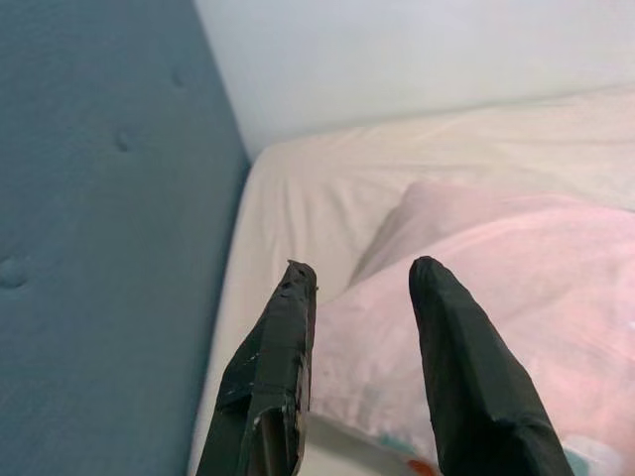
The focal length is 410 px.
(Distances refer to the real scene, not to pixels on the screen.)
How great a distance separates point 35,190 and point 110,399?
194 mm

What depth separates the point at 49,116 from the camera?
1.121 ft

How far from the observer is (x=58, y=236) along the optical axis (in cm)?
33.5

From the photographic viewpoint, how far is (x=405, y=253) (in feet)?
1.377

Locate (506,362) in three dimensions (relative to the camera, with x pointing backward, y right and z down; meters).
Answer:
(-0.068, 0.031, 0.021)

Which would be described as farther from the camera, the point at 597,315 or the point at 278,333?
the point at 597,315

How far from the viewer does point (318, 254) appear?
0.634 meters

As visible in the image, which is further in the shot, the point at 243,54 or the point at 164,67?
the point at 243,54

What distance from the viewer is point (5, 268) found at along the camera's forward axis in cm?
28.7

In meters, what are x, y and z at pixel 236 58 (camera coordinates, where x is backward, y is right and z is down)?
(-0.794, -0.165, -0.353)

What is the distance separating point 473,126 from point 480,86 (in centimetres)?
9.3

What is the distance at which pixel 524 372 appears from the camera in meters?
0.069

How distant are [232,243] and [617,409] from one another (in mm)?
558

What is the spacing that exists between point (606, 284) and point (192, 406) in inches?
18.19

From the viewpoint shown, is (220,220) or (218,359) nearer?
(218,359)

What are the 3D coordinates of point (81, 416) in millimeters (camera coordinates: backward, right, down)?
(-332, -197, 148)

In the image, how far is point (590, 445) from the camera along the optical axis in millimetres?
268

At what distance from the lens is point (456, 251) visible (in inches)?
15.07

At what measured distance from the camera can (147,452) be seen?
0.405 metres

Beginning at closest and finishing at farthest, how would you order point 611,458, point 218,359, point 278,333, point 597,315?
point 278,333
point 611,458
point 597,315
point 218,359

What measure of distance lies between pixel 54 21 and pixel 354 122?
0.611 m

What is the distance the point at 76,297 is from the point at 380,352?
0.869ft

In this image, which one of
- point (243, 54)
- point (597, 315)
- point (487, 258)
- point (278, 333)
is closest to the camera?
point (278, 333)
